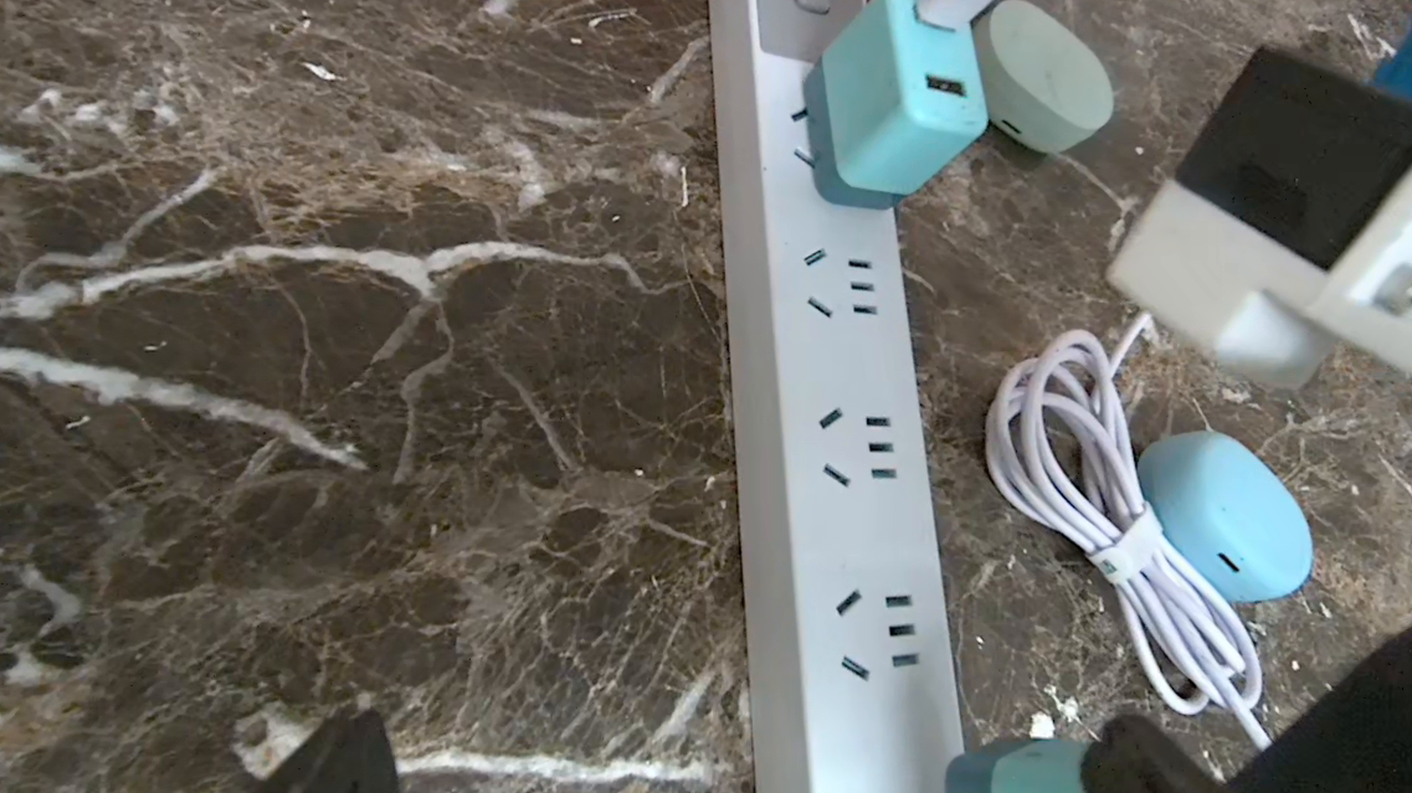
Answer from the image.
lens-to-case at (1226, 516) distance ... 26.9 centimeters
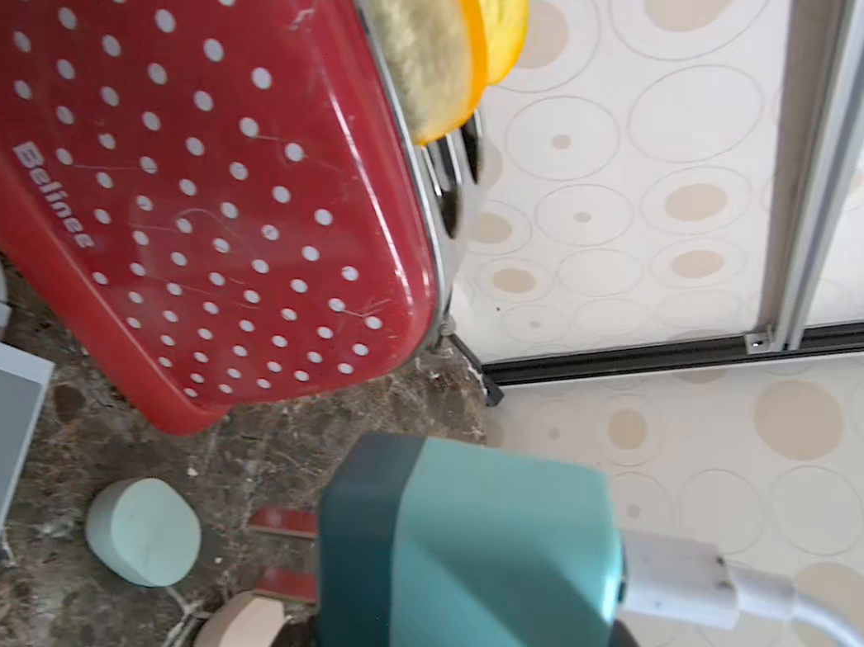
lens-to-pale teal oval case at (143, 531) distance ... 27.9 centimeters
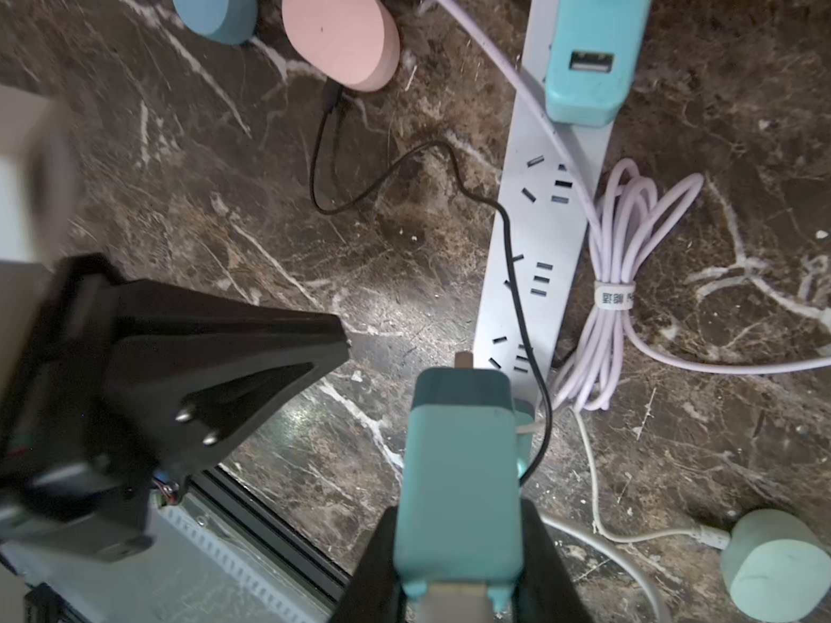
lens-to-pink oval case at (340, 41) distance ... 17.8 centimeters
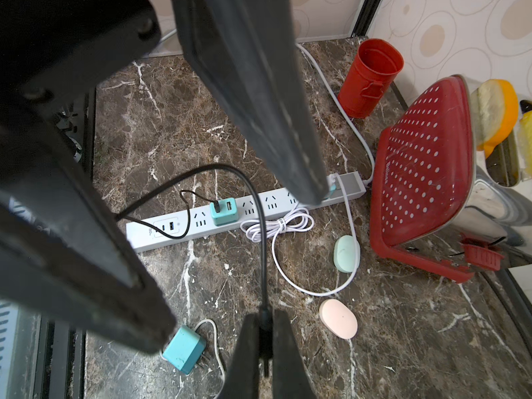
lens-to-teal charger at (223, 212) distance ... 34.3 centimeters
